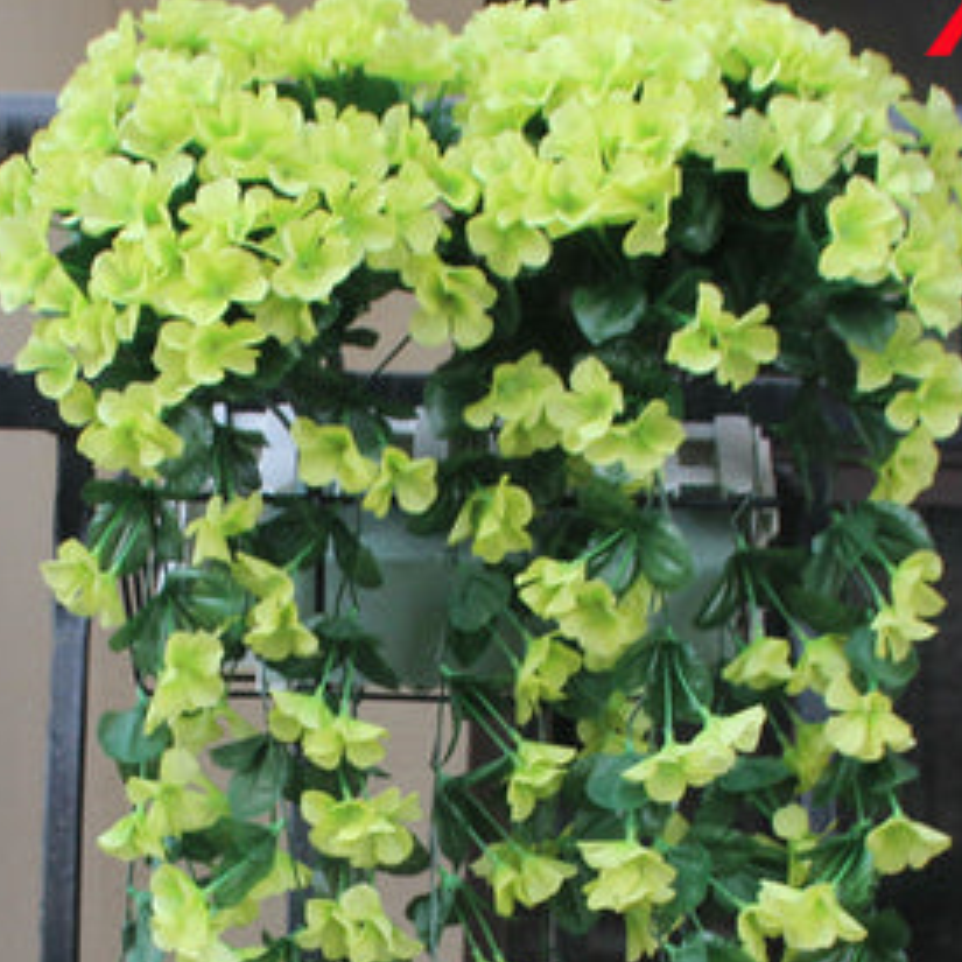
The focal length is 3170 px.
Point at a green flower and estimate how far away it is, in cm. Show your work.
Position in the image: (806, 918)
Opposite edges: (753, 904), (865, 932)
Span in the image = sqrt((865 - 753)**2 + (932 - 904)**2) = 115 px
Actual span ~ 5.4 cm
Depth = focal length * actual span / span in the image = 3170 * 5.4 / 115 = 148.9 cm
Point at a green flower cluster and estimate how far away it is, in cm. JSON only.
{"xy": [557, 820], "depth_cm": 159.4}
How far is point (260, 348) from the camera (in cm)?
148.2
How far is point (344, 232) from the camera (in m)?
1.45
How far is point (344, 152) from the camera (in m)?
1.44
